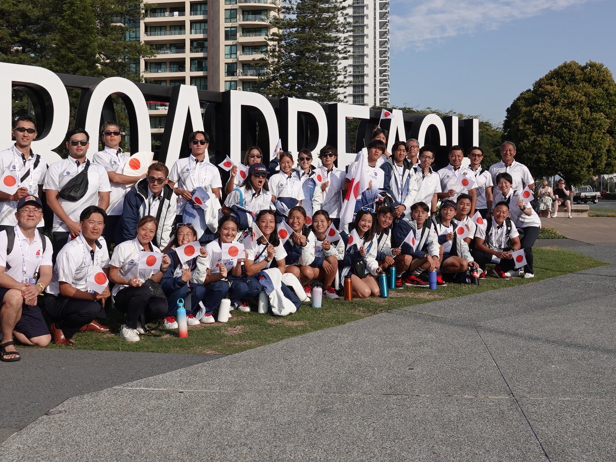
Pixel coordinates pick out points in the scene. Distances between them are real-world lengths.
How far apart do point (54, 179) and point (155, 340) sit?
2.05 meters

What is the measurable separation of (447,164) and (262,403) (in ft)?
36.4

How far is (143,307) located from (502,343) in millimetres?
3255

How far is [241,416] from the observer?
396cm

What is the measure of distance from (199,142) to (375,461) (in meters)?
4.99

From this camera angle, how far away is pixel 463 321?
266 inches

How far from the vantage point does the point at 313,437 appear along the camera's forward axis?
3.64 metres

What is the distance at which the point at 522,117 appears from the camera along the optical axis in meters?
33.4

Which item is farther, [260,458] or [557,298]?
[557,298]

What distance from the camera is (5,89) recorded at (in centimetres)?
781

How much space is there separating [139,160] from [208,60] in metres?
59.6

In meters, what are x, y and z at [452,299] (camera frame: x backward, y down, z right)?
(-8.11, 0.83, 1.76)

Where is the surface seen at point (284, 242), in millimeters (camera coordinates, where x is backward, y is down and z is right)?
(-7677, 137, -279)

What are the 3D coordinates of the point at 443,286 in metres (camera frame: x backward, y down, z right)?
(-9.08, 0.75, 1.86)

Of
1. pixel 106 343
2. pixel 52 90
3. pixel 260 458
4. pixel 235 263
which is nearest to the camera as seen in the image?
pixel 260 458

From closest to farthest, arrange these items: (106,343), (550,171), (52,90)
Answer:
1. (106,343)
2. (52,90)
3. (550,171)

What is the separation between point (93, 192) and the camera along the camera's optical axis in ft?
21.4

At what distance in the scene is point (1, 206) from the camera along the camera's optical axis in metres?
6.21

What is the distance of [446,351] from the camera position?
554 centimetres

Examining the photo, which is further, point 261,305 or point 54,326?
point 261,305

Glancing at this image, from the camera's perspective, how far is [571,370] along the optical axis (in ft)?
16.4

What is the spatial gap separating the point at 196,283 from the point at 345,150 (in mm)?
6658

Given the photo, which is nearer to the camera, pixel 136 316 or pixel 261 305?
pixel 136 316
